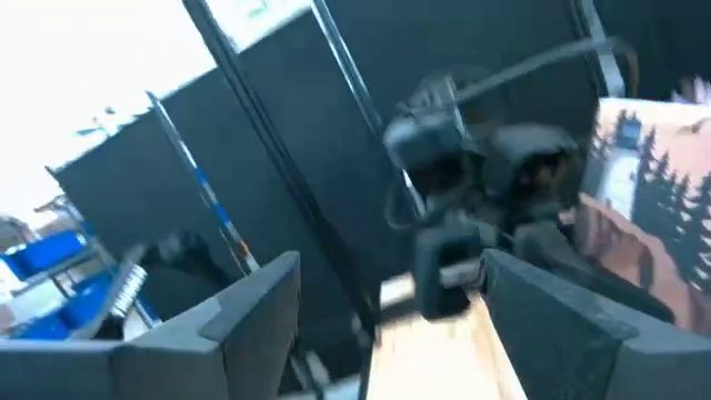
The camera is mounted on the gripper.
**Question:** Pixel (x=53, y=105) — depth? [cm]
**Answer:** ~223.1cm

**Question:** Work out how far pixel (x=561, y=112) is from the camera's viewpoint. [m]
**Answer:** ~1.475m

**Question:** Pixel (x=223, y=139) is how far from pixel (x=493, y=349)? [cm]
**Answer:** ~150.6cm

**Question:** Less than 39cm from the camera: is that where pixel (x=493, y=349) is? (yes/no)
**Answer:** No

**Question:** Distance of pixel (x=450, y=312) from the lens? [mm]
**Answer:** ~234mm

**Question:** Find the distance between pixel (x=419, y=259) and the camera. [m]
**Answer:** ~0.232m

